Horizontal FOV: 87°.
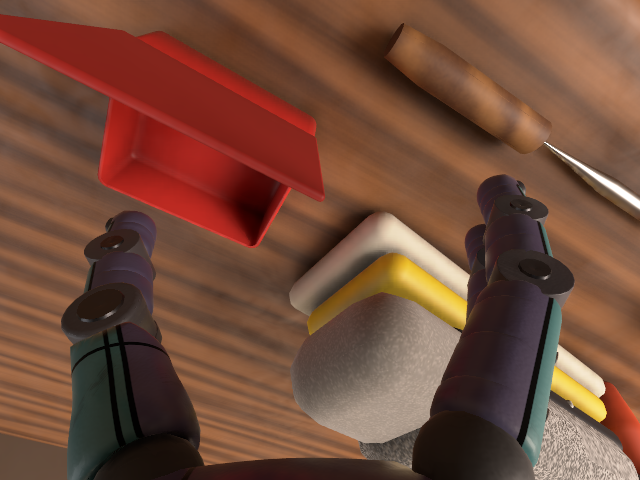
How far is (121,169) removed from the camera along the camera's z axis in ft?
0.895

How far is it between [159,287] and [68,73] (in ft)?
1.064

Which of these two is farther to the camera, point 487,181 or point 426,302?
point 426,302

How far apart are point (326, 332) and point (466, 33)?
0.230 m

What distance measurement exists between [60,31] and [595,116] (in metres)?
0.336

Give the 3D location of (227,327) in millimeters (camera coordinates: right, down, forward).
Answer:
(-119, 112, 434)

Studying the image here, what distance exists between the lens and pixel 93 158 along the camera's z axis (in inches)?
11.68

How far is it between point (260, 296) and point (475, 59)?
0.307 m

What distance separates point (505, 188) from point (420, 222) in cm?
24.9

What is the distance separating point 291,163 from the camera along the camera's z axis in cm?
14.4

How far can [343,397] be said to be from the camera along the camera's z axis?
0.752 ft

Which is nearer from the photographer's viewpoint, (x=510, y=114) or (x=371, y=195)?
(x=510, y=114)

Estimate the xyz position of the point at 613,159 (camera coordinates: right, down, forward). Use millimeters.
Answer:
(241, -66, 277)

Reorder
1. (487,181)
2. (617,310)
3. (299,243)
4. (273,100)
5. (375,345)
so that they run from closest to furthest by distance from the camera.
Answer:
(487,181) → (375,345) → (273,100) → (299,243) → (617,310)

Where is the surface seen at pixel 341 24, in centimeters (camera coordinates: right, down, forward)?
(1.5, -14.6, 22.8)

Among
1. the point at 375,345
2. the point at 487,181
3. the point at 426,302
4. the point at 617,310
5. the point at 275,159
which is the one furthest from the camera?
the point at 617,310

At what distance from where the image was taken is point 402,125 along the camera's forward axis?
0.268 meters

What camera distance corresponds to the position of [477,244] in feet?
0.296

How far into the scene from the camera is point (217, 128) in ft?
0.430

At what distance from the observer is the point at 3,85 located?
26.2 cm

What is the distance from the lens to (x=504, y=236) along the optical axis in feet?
0.217

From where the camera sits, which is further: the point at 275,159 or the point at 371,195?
the point at 371,195

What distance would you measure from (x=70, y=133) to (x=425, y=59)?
28.6 cm
